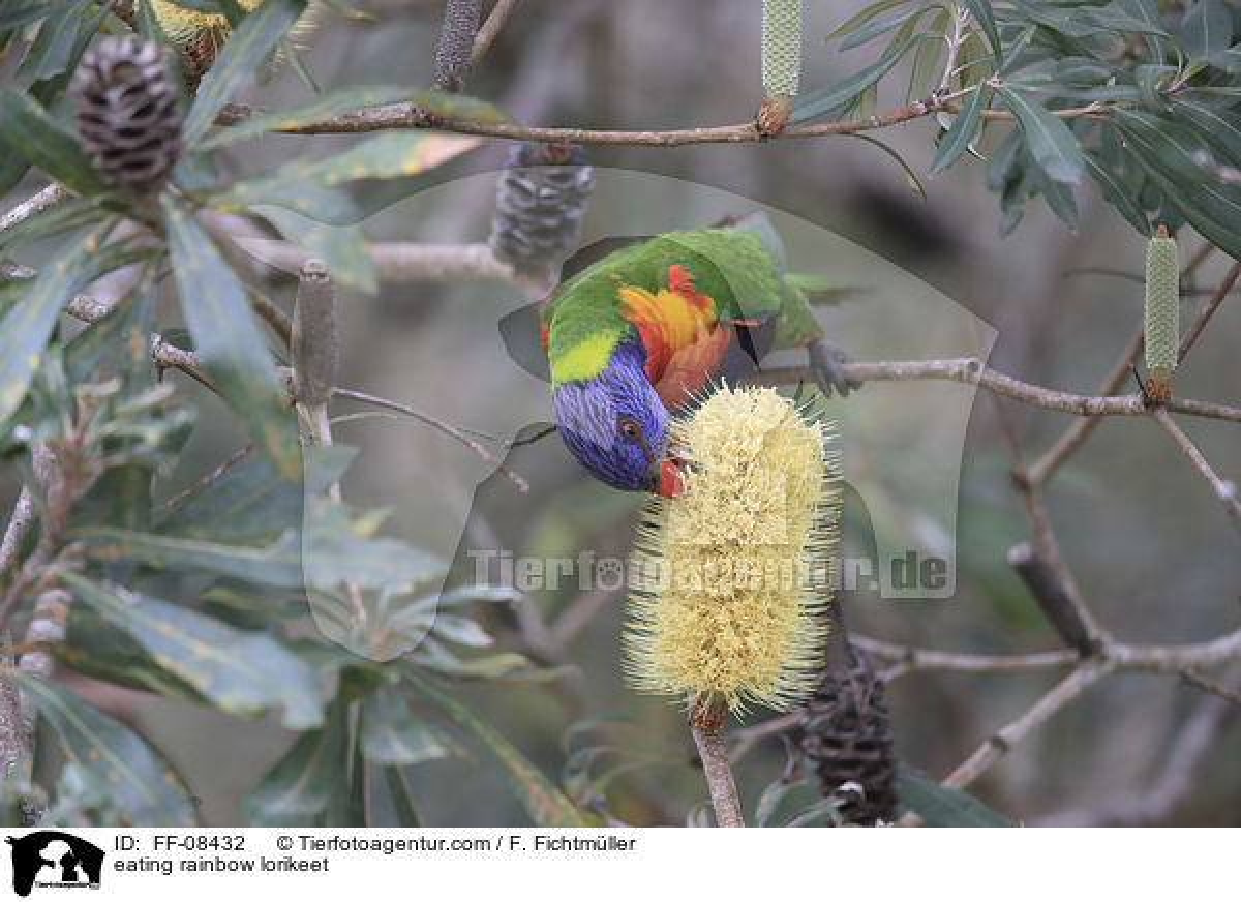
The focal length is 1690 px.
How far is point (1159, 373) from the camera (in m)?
0.667
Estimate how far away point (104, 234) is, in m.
0.570
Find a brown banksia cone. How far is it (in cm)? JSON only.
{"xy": [853, 743], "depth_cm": 76.3}
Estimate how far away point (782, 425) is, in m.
0.640
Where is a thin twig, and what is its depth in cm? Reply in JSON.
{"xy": [625, 137], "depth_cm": 65.7}
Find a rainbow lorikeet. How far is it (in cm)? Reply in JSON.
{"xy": [671, 342], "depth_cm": 72.7}
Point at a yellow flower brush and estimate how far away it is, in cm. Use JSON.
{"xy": [737, 559], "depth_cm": 63.1}
